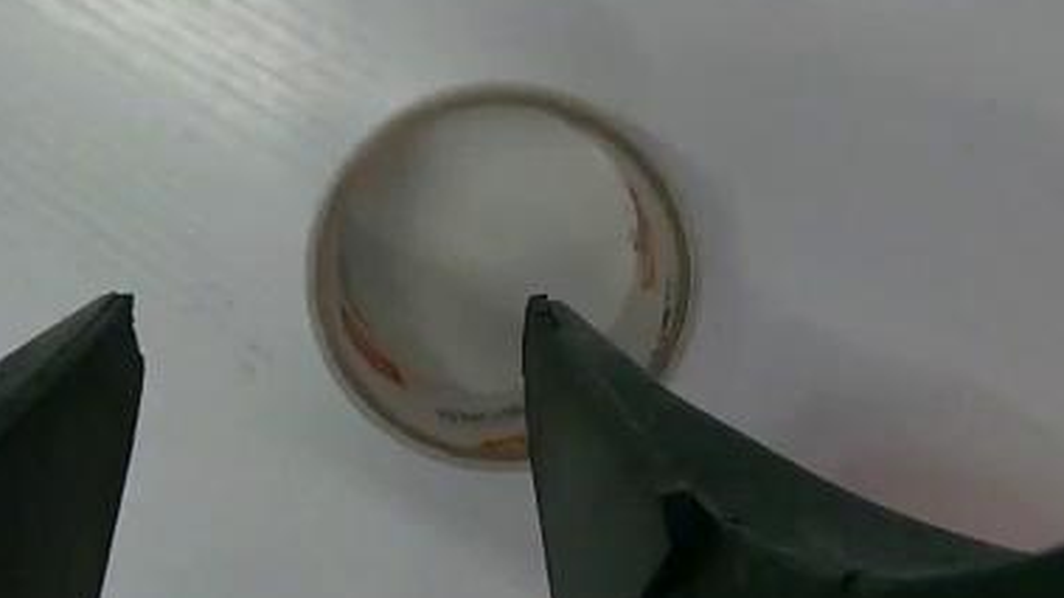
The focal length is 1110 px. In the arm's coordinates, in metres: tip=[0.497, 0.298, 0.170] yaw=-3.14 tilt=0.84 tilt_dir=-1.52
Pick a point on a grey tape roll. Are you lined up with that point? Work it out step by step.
Grey tape roll: at (661, 268)
Going straight down, the gripper lands at: (378, 238)
Offset right in the picture ≈ 0.071 m
Offset up in the picture ≈ -0.006 m
Picture right, in the arm's axes = (cos(yaw), sin(yaw)) = (cos(-3.14), sin(-3.14)) = (-1.000, -0.002)
Picture up, in the arm's axes = (-sin(yaw), cos(yaw)) = (0.002, -1.000)
Move = offset right × picture right + offset up × picture up = 0.071 × (-1.000, -0.002) + (-0.006) × (0.002, -1.000) = (-0.071, 0.006) m
Goal = tip + move = (0.497, 0.298) + (-0.071, 0.006) = (0.426, 0.304) m
Length of the move = √((-0.071)² + 0.006²) = 0.071 m
Lined up (within 0.02 m)? 0.071 ≥ 0.02, so no
